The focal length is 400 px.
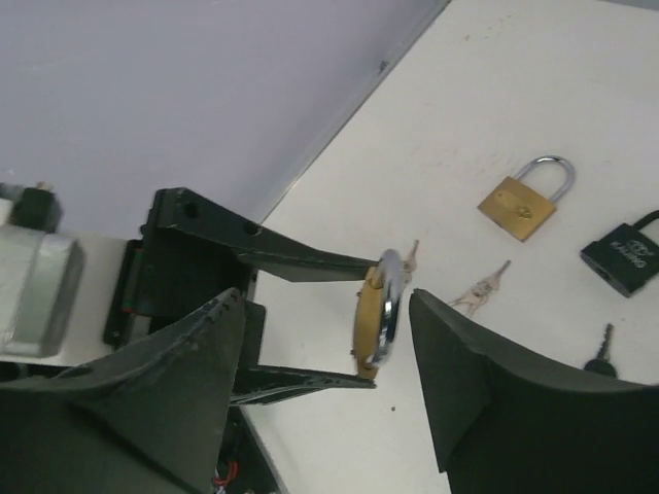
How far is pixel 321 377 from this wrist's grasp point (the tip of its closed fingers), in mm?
72

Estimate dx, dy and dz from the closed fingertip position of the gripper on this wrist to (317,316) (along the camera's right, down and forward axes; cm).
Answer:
(-1.7, 7.3, 40.0)

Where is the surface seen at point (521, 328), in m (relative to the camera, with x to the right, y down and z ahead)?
(0.196, 0.081, 0.410)

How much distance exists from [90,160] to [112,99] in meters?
0.09

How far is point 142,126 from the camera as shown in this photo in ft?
1.81

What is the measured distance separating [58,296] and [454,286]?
1.318ft

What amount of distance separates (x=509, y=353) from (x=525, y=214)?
0.39m

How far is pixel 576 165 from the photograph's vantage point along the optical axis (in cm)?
43.7

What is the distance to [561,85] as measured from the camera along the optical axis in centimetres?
47.7

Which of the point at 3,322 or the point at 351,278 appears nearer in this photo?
the point at 3,322

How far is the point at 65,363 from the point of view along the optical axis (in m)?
0.16

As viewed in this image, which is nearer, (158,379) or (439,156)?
(158,379)

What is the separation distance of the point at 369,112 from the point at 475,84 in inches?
6.43

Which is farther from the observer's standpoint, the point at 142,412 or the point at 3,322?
the point at 3,322

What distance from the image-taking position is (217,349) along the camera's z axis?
0.11m

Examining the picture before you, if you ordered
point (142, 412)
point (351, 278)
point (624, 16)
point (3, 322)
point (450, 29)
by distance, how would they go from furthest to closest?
point (450, 29), point (624, 16), point (351, 278), point (3, 322), point (142, 412)

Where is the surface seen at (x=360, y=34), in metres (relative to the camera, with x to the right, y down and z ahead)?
(0.049, -0.358, 0.661)

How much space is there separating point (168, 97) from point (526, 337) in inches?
21.23

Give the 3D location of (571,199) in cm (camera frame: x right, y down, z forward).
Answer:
(25.9, -5.5, 42.8)

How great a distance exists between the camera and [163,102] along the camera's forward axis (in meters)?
0.55

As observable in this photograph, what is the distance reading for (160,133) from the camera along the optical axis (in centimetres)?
57.2

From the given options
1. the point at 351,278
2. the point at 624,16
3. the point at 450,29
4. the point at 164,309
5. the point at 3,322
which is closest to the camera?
the point at 3,322

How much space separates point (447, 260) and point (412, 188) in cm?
11.7

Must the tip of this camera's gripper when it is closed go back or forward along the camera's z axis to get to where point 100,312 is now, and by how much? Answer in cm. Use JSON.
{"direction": "forward", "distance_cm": 2.2}

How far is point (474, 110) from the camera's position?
0.53 m

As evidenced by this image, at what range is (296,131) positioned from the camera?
2.305 ft

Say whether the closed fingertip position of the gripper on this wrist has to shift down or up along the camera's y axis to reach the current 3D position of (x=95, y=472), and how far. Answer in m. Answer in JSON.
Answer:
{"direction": "down", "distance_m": 0.016}
